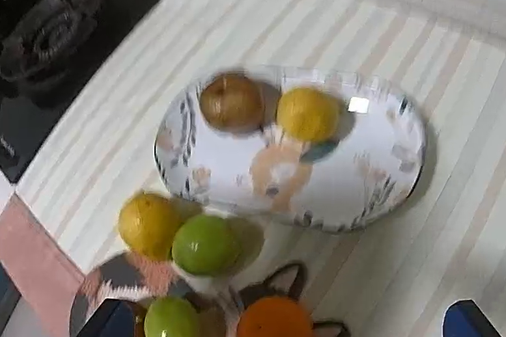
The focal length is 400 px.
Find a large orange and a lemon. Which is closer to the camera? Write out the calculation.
Large orange: pixel (273, 332), depth ≈ 29.5 cm
Lemon: pixel (306, 114), depth ≈ 35.2 cm
Depths: 29.5 < 35.2
Closer to the camera: large orange
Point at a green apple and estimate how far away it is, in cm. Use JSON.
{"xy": [172, 320], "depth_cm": 32.0}
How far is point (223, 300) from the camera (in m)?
0.363
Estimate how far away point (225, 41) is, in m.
0.493
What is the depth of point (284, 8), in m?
0.493
